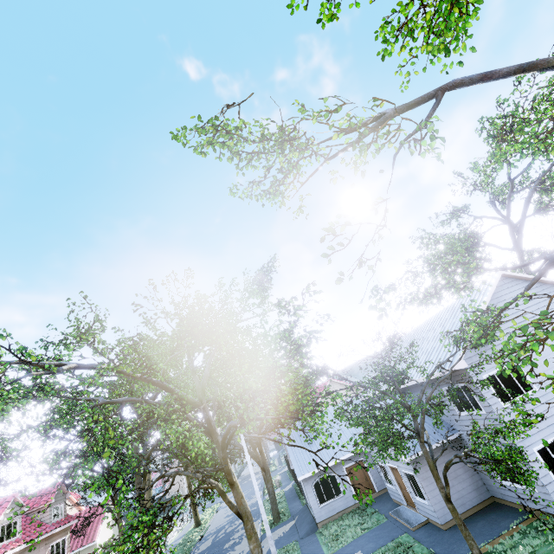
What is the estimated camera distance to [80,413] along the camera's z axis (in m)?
11.3

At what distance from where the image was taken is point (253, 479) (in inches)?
730

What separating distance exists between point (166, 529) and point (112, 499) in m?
25.7

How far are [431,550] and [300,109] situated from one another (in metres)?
17.8

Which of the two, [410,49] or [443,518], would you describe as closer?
[410,49]

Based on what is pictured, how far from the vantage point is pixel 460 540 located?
11781 mm

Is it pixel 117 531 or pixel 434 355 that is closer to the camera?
pixel 434 355

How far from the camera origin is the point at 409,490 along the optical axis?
15.1 m

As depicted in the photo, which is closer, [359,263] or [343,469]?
[359,263]

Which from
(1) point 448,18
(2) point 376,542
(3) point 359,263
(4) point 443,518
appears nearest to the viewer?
(3) point 359,263

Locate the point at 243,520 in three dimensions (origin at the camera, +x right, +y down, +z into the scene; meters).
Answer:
(-1.37, 10.01, 11.38)

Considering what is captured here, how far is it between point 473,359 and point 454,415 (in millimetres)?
3661

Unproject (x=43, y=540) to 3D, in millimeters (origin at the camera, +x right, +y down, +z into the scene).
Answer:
(-17686, 19983, 21000)

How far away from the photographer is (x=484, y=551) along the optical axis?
10859mm

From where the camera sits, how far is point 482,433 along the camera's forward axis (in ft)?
23.9

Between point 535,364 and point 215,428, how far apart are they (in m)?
11.8

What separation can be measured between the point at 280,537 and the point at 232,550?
5.22m

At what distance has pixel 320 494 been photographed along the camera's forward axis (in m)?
20.0

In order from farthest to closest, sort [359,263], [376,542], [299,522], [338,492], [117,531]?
[117,531]
[299,522]
[338,492]
[376,542]
[359,263]

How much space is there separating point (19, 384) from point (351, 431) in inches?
847

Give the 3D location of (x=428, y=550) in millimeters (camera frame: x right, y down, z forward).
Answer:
(6591, 11916, 12086)

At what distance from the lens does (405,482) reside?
15375mm

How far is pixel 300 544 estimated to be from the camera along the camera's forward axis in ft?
59.5
